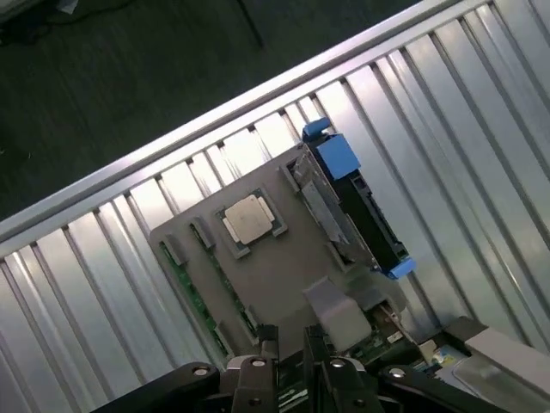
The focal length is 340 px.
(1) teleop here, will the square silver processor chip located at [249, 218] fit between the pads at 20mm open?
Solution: no
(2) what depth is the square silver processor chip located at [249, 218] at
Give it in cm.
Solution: Its depth is about 36.0cm.
